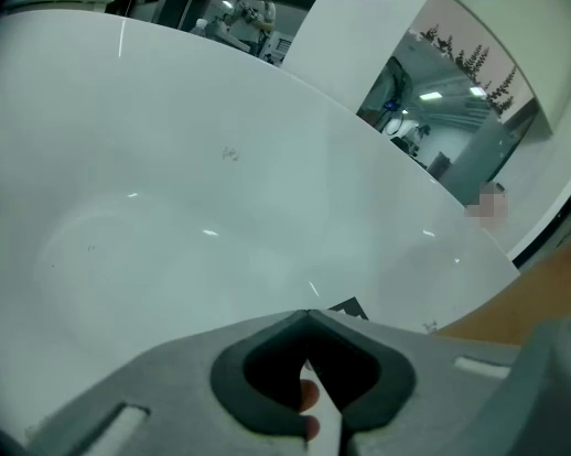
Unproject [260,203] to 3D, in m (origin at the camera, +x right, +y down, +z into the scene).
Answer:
(-0.064, -0.063, 0.425)

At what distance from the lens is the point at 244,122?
338 millimetres

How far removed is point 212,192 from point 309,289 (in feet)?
1.24

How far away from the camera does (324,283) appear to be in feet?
1.50

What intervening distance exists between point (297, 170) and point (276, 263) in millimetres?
258

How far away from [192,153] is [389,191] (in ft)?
1.65

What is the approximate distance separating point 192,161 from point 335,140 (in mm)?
352

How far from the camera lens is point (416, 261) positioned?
39.4cm

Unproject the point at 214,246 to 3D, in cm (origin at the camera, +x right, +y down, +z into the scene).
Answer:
(-19.9, 5.0, 45.4)

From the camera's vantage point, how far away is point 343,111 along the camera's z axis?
0.30 m

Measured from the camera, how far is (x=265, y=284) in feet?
1.51

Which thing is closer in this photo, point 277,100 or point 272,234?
point 277,100

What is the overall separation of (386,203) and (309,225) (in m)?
0.21

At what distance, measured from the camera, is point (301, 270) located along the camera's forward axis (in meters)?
0.46

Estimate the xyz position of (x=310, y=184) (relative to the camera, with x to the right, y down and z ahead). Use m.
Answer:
(0.058, -0.105, 0.390)

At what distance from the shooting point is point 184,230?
0.44 meters

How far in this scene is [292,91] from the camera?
0.29 meters

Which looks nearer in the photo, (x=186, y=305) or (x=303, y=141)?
(x=303, y=141)

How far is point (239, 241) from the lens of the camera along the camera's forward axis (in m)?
0.46

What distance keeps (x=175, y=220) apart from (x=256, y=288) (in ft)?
0.97
